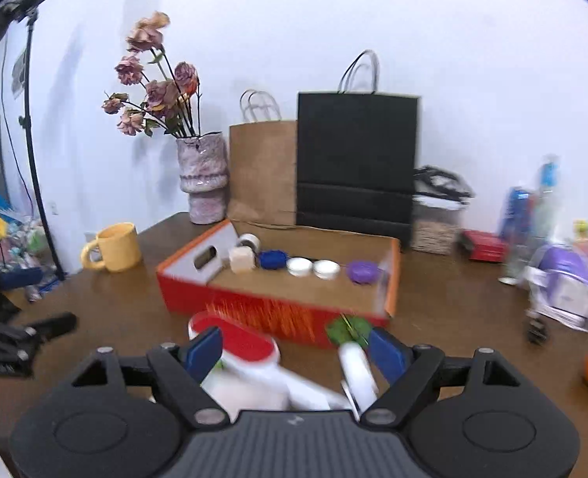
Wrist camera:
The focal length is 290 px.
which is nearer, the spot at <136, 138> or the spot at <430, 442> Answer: spot at <430, 442>
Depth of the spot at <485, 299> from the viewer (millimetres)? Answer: 426
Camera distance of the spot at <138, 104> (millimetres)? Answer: 835
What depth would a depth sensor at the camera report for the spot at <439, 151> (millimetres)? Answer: 596
